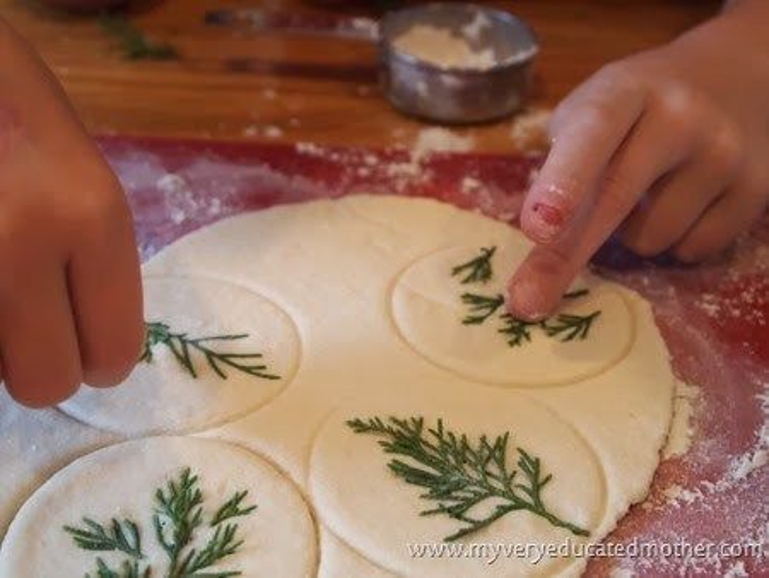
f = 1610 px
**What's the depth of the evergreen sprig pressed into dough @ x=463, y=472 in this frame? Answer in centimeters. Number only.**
46.3

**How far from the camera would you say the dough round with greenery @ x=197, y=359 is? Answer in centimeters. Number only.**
49.7

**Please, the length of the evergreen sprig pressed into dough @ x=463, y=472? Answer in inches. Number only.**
3.0

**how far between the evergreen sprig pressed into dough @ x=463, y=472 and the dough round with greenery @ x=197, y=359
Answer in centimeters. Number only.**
9.3

